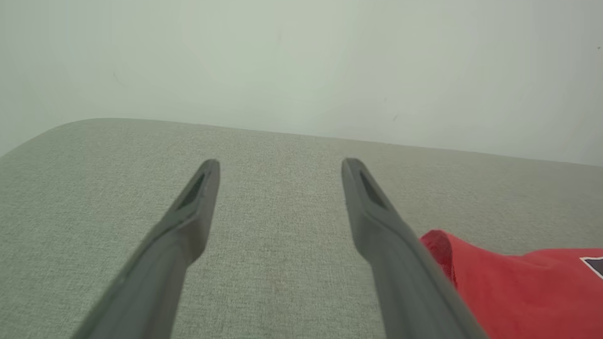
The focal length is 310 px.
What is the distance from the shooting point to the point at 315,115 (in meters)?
0.64

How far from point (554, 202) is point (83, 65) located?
801 mm

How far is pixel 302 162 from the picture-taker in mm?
384

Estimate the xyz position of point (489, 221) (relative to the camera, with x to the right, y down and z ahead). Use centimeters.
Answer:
(19.7, 5.5, 32.9)

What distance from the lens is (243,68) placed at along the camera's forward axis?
0.58m

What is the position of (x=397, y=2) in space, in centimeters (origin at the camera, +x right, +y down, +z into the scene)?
(17.3, -30.4, 54.4)

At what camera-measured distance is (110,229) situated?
0.803 ft

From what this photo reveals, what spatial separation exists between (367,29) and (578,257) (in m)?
0.47

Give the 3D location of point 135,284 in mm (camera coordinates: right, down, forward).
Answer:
(-34, 24, 59)

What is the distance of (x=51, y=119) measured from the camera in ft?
1.95

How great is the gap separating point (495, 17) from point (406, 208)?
0.48 m

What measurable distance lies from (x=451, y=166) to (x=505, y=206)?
0.322ft

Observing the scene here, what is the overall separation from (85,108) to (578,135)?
109.2cm

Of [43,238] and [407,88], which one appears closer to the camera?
[43,238]

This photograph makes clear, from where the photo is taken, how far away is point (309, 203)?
0.31 meters

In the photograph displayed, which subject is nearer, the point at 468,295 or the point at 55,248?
the point at 468,295

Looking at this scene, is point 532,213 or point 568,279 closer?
point 568,279

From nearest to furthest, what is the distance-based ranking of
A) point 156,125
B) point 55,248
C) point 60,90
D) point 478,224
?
point 55,248 < point 478,224 < point 156,125 < point 60,90

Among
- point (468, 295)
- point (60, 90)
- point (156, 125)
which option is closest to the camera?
point (468, 295)

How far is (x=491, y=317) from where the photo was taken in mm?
197

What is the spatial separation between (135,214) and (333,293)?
18.5 cm

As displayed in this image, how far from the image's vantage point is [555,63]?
61.9 centimetres

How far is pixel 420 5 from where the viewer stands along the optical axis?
54.9 centimetres
